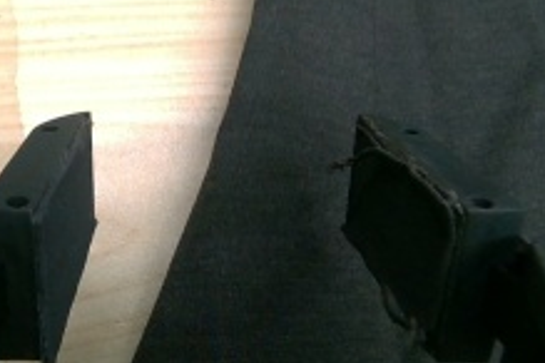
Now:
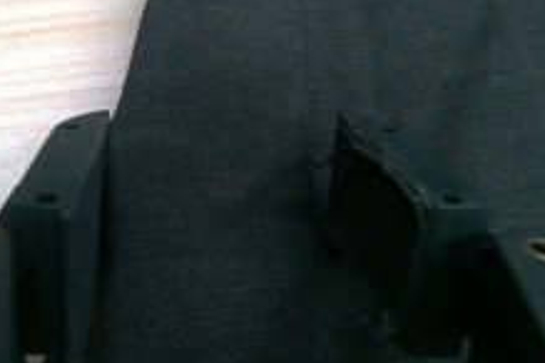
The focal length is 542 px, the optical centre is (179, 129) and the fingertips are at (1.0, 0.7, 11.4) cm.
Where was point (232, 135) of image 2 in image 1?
[317, 143]
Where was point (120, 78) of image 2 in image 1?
[220, 89]
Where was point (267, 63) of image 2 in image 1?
[345, 87]
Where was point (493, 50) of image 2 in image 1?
[537, 90]
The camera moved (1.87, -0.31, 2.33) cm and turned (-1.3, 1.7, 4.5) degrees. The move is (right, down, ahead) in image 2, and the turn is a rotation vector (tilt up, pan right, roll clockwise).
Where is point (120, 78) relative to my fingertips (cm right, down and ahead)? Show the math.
Same point in image 1: (220, 89)
Lens distortion: small
With the camera's turn undone = (220, 89) rotated by (1.3, -1.7, -4.5) degrees = (200, 74)
Shift in x = 200 - 120 = 80 px
Pixels from centre = 200 - 179 = 21 px
Depth = (focal length · move right - pixels from centre · move ahead) / shift = (542 · 1.87 - 21 · 2.33) / 80 = (1013.54 - 48.93) / 80 = 964.61 / 80 = 12.1 cm
Right of the camera = (x - centre x) · depth / focal length = (120 - 179) · 12.1 / 542 = -1.3 cm
Down from the camera = (y - centre y) · depth / focal length = (78 - 129) · 12.1 / 542 = -1.1 cm
Offset = (right, down, depth) - fingertips = (-1.3, -1.1, 12.1) - (1.0, 0.7, 11.4) = (-2.3, -1.8, 0.7) cm
If I closed now, would that point be between the fingertips? maybe
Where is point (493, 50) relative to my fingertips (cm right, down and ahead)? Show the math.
Same point in image 1: (537, 90)
Lens distortion: small
With the camera's turn undone = (537, 90) rotated by (1.3, -1.7, -4.5) degrees = (511, 52)
Shift in x = 511 - 493 = 18 px
Pixels from centre = 511 - 179 = 332 px
Depth = (focal length · move right - pixels from centre · move ahead) / shift = (542 · 1.87 - 332 · 2.33) / 18 = (1013.54 - 773.56) / 18 = 239.98 / 18 = 13.3 cm
Right of the camera = (x - centre x) · depth / focal length = (493 - 179) · 13.3 / 542 = 7.7 cm
Down from the camera = (y - centre y) · depth / focal length = (50 - 129) · 13.3 / 542 = -1.9 cm
Offset = (right, down, depth) - fingertips = (7.7, -1.9, 13.3) - (1.0, 0.7, 11.4) = (6.7, -2.6, 1.9) cm
If I closed now, would that point be between the fingertips? no
